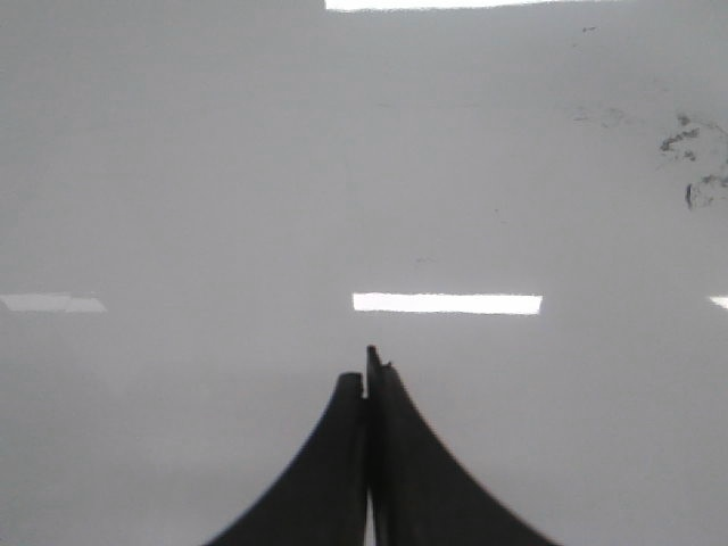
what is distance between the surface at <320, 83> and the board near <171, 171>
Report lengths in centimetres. ~10.9 centimetres.
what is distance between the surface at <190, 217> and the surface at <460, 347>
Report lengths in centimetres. ~18.5 centimetres.
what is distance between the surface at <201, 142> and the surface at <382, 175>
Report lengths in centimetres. ~11.7 centimetres.
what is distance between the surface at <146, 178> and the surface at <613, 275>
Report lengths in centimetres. ~28.9 centimetres.
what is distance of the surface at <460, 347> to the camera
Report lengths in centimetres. ~31.8 centimetres.
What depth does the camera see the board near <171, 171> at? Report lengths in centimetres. ~35.5 centimetres.
